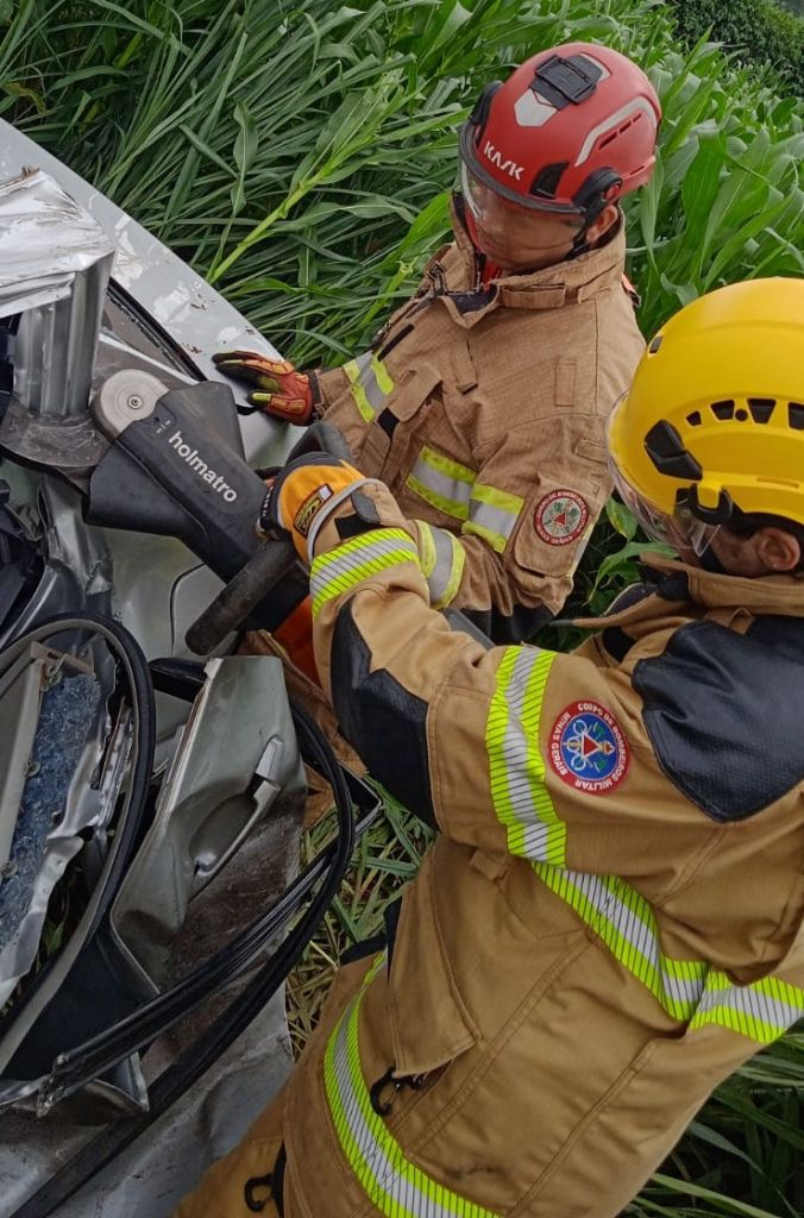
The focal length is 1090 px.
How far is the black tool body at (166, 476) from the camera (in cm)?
131.7
